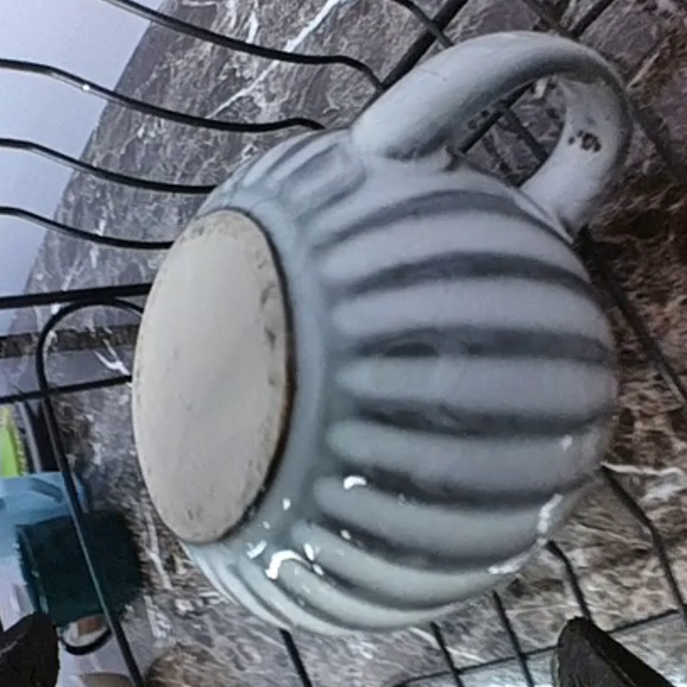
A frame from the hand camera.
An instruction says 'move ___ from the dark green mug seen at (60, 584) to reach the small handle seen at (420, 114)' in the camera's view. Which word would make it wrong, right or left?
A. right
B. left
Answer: B
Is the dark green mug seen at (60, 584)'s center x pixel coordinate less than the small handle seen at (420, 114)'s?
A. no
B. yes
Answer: B
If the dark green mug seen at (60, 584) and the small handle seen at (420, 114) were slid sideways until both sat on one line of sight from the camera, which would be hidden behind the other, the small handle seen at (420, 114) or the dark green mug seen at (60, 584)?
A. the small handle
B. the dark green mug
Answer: B
